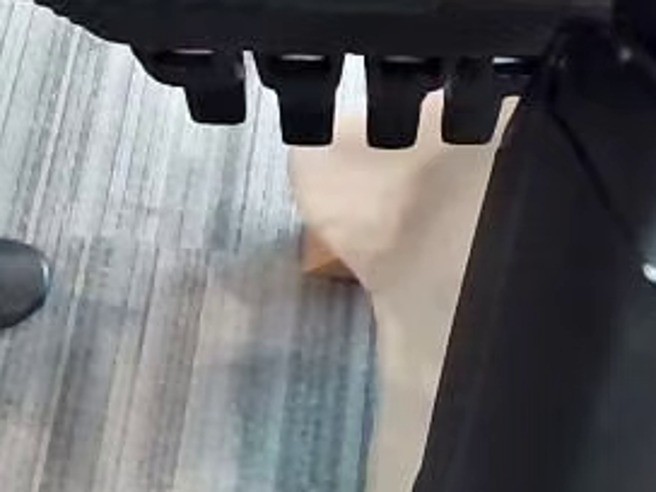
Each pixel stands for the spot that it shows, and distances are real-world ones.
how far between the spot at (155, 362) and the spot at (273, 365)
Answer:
Just about 3.5 in.
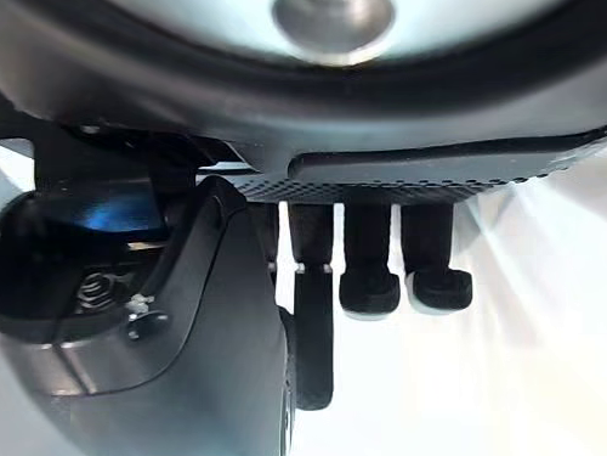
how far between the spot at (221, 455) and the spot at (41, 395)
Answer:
Just about 1.1 in.
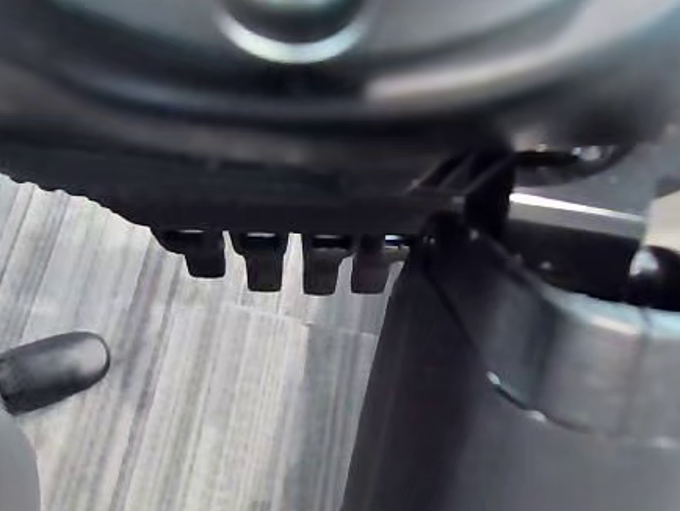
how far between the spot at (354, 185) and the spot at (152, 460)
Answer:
Just about 21.3 in.
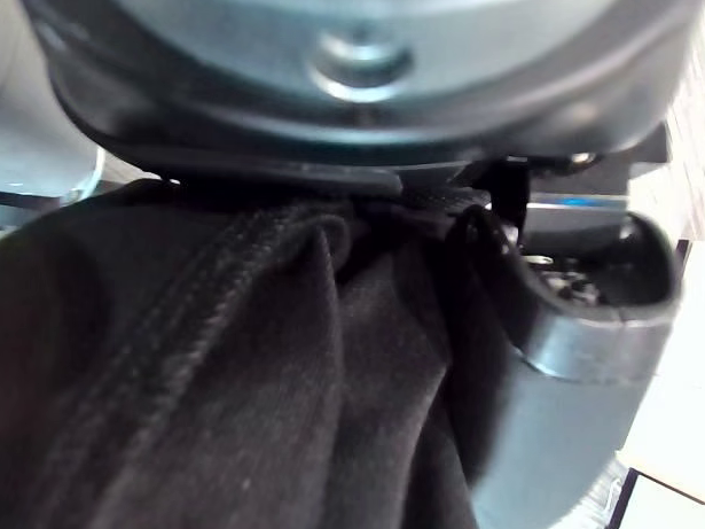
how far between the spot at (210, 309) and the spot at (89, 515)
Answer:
Just about 1.0 in.
